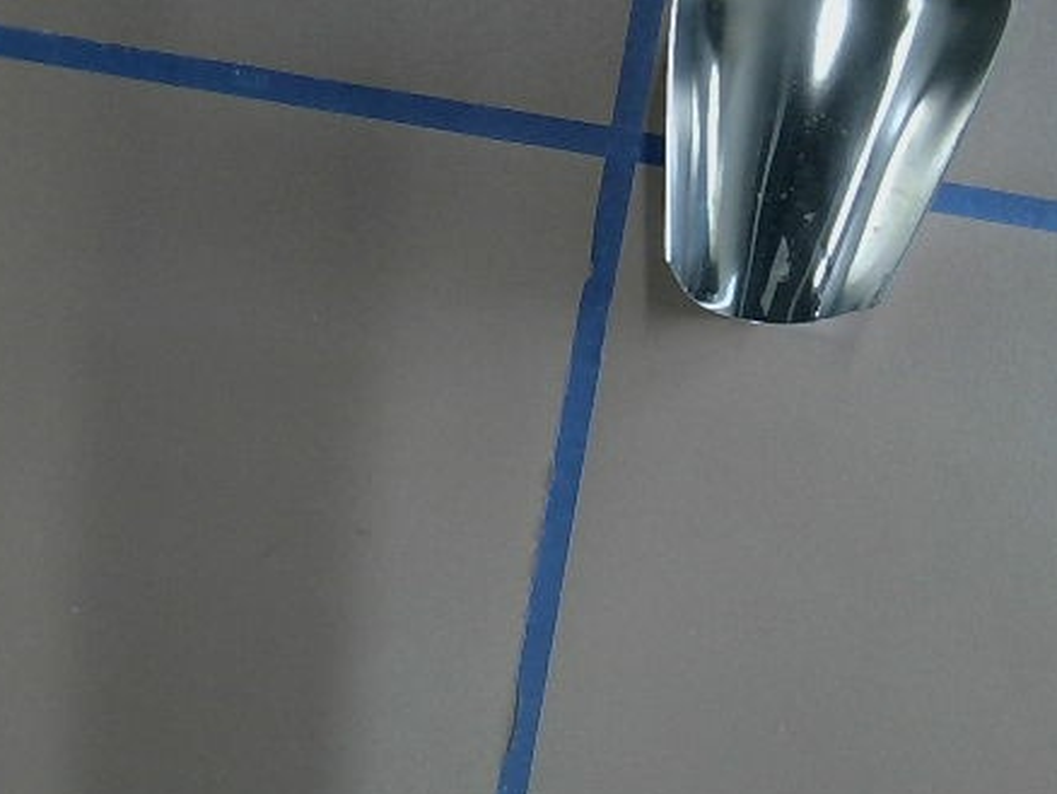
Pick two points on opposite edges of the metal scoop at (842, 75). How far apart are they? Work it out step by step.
Physical size ~ 9.5 cm
Endpoints: (667, 13), (967, 120)
Size in the image = sqrt((967 - 667)**2 + (120 - 13)**2) = 319 px
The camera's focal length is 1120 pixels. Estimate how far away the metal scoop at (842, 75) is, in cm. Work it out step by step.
Depth = focal length * physical size / size in the image = 1120 * 9.5 / 319 = 33.4 cm
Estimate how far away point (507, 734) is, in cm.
36.7
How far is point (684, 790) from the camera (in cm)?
36.8
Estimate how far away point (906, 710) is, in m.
0.367
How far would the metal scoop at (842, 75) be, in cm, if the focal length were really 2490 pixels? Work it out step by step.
Depth = focal length * physical size / size in the image = 2490 * 9.5 / 319 = 74.2 cm
